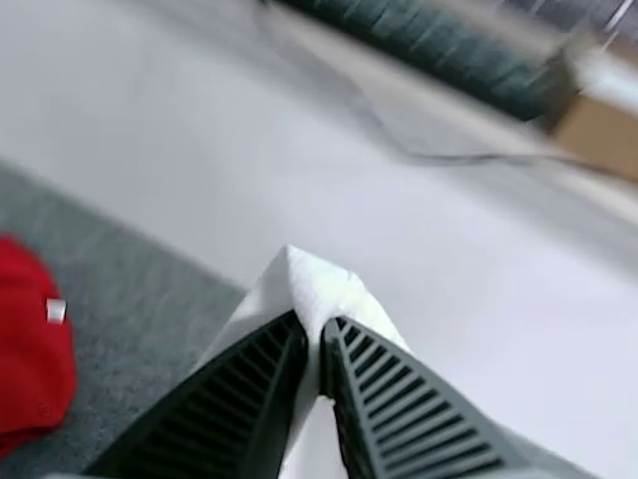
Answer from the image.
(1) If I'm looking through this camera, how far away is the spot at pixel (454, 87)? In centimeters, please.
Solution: 37.0 cm
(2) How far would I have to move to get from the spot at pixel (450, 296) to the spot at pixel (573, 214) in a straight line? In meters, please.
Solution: 0.124 m
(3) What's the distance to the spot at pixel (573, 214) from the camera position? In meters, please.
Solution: 0.385 m
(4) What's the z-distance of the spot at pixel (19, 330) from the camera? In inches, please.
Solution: 16.5 in
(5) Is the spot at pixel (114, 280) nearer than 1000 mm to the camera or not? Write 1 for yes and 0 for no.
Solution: 1
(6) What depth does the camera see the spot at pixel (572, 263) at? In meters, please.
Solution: 0.412 m
